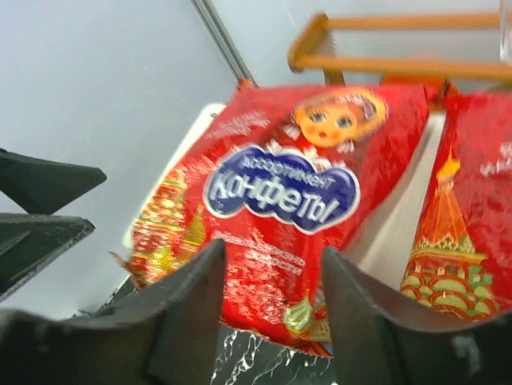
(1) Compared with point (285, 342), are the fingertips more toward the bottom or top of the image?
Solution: Top
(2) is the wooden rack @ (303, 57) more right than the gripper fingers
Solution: Yes
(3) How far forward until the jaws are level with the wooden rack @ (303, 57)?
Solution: ~39.6 centimeters
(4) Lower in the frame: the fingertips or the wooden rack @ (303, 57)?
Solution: The fingertips
